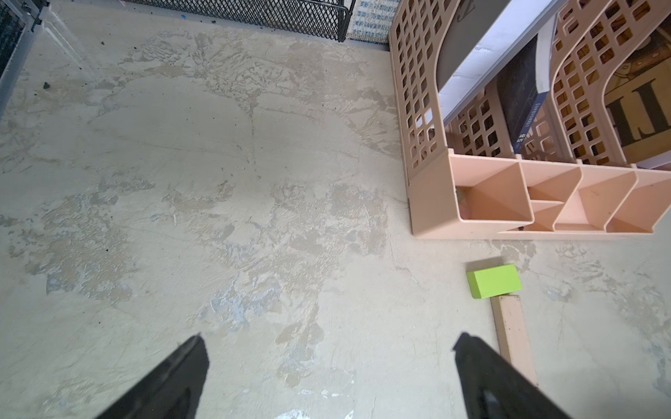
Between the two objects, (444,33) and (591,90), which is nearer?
(444,33)

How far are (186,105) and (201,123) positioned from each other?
0.029 metres

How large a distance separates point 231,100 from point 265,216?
0.483 feet

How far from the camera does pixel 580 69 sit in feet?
1.120

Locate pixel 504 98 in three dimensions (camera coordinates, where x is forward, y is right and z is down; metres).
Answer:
(0.274, 0.181, -0.111)

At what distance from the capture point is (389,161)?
1.128 feet

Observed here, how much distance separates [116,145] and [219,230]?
0.467 ft

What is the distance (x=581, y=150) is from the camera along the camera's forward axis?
0.348 meters

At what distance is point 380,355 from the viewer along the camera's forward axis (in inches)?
10.92

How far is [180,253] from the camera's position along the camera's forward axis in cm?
26.9

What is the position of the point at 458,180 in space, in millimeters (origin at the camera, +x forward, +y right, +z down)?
(311, 147, -33)

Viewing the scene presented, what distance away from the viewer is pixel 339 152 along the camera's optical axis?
334 millimetres

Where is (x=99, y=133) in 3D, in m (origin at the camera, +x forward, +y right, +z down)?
(0.286, -0.255, -0.077)

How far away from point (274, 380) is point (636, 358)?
1.477ft

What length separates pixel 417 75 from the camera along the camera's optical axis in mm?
312

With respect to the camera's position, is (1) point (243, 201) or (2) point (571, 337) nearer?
(1) point (243, 201)

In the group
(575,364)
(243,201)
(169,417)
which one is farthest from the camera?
(575,364)

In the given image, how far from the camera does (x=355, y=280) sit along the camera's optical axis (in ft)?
0.964

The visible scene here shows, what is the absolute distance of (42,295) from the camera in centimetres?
24.0

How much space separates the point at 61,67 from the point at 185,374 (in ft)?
1.294

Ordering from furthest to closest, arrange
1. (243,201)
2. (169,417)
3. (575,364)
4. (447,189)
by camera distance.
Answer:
1. (575,364)
2. (243,201)
3. (447,189)
4. (169,417)

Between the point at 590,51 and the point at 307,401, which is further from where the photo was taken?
the point at 590,51

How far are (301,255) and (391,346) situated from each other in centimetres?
13.3
